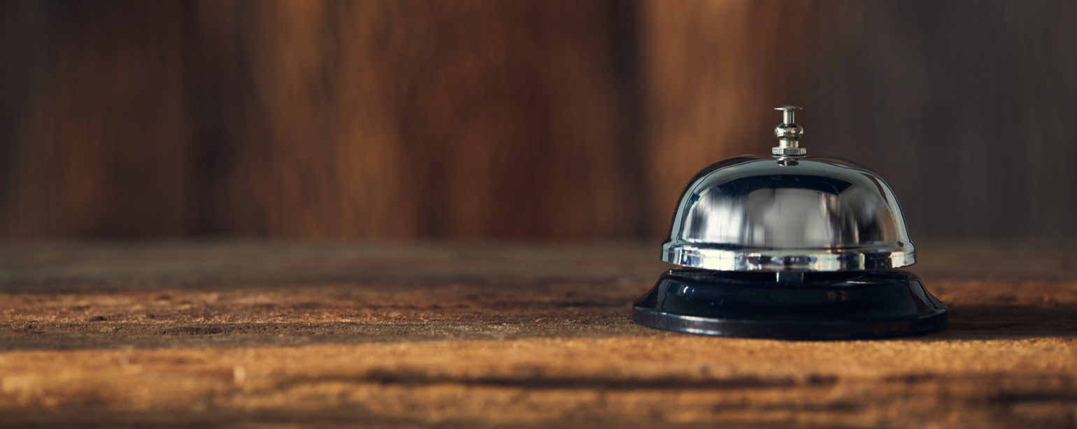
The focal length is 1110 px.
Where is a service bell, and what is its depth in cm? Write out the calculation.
Position in the image: (789, 251)
Opposite edges: (662, 245), (915, 258)
Size in the image = sqrt((915 - 662)^2 + (258 - 245)^2) = 253 px
Actual size ≈ 6.9 cm
Distance = focal length * actual size / size in the image = 1110 * 6.9 / 253 = 30.3 cm
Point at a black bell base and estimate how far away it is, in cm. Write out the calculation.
Position in the image: (792, 305)
Opposite edges: (634, 303), (945, 307)
Size in the image = sqrt((945 - 634)^2 + (307 - 303)^2) = 311 px
Actual size ≈ 8.4 cm
Distance = focal length * actual size / size in the image = 1110 * 8.4 / 311 = 30.0 cm
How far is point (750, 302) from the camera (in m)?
0.301
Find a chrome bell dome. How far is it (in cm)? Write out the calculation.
Position in the image: (787, 215)
Opposite edges: (675, 213), (903, 219)
Size in the image = sqrt((903 - 675)^2 + (219 - 213)^2) = 228 px
Actual size ≈ 6.2 cm
Distance = focal length * actual size / size in the image = 1110 * 6.2 / 228 = 30.2 cm
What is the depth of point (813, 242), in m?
0.295
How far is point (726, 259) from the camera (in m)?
0.300
